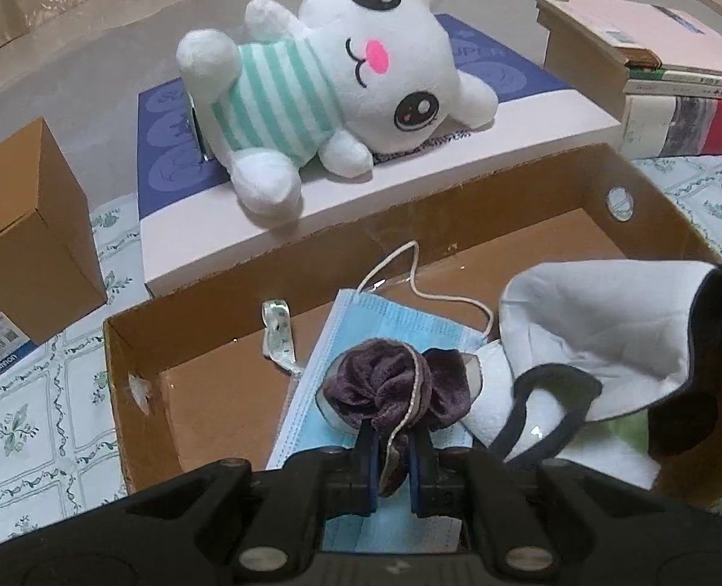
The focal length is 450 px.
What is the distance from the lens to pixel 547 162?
10.37 inches

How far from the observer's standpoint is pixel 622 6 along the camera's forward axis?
368mm

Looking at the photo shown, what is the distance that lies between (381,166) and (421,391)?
172 mm

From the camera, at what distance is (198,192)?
27.6cm

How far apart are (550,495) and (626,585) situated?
33 mm

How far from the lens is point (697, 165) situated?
353mm

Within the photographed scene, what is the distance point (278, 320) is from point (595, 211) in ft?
0.78

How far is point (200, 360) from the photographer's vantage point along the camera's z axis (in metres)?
0.26

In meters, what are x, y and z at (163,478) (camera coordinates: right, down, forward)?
(-0.099, 0.089, 0.197)

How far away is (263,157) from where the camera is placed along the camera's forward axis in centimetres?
23.8

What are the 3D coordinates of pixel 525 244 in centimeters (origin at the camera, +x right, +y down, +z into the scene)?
(11.3, -3.5, 29.9)

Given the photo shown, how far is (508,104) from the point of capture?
0.31 m

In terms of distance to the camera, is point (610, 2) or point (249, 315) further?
point (610, 2)

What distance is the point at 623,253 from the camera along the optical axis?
290 millimetres

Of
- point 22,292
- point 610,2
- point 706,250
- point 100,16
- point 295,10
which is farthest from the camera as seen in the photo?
point 100,16

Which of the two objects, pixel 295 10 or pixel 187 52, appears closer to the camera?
pixel 187 52

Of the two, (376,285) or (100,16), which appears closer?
(376,285)

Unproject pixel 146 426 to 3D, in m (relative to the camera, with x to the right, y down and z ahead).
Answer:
(-0.111, 0.066, 0.208)

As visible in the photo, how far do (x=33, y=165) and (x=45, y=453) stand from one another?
0.20m

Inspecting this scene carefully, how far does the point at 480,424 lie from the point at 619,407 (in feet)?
0.23

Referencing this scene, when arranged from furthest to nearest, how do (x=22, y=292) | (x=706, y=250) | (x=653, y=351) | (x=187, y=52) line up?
1. (x=22, y=292)
2. (x=706, y=250)
3. (x=187, y=52)
4. (x=653, y=351)

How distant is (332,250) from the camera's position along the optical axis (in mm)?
249

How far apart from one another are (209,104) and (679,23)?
0.50 metres
